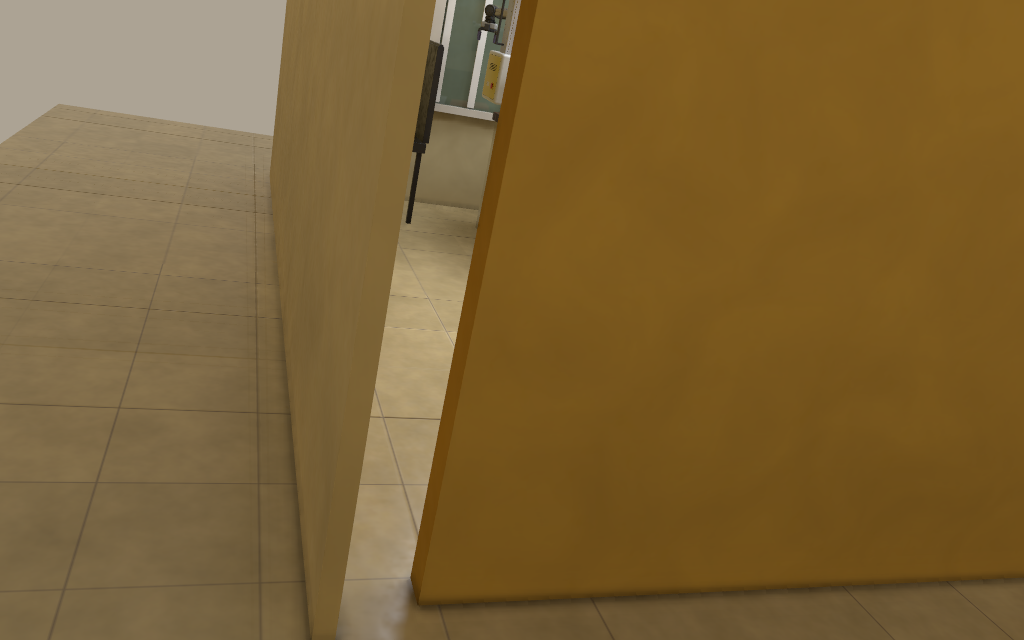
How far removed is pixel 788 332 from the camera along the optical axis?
1.863 metres

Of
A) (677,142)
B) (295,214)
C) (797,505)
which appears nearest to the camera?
(677,142)

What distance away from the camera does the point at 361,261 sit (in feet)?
4.748

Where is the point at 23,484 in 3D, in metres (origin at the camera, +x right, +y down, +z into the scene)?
(-1.216, 0.409, 1.978)

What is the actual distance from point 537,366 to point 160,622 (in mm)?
952

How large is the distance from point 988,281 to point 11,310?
310.6cm

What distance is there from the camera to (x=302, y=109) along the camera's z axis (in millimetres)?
3105

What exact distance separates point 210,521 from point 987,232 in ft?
6.682

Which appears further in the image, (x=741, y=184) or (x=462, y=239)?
(x=462, y=239)

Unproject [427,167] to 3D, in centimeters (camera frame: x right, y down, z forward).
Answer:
(-60.0, -108.2, 564.1)

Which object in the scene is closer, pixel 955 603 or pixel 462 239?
pixel 955 603

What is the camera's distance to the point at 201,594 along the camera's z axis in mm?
1755

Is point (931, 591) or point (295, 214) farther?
point (295, 214)

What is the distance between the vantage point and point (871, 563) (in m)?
2.283

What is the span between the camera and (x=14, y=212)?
380.8 centimetres

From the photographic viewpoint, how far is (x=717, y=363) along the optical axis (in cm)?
183.8

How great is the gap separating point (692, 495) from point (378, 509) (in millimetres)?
844

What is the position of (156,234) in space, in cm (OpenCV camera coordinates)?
(-175.6, -42.2, 392.5)

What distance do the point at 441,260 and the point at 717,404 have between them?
280.4 centimetres

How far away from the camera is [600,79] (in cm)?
149.4

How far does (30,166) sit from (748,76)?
14.576ft

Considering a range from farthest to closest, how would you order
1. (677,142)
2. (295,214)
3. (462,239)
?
(462,239) → (295,214) → (677,142)

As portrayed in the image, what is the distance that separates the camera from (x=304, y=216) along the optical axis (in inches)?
104.16
